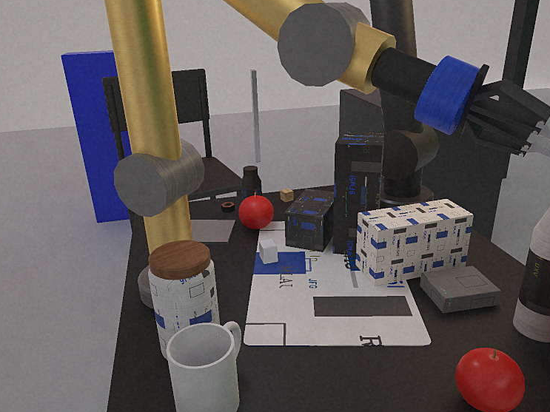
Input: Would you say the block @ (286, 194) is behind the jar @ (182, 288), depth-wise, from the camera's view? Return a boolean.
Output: True
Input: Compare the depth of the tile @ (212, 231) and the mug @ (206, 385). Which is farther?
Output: tile
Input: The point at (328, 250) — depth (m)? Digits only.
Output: 0.801
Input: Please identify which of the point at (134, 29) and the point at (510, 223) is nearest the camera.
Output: point at (134, 29)
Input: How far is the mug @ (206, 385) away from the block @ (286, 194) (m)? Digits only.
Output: 0.603
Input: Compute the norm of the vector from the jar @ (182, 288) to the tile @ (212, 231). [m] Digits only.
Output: 0.378
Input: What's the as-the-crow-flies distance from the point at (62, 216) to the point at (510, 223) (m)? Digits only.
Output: 2.506
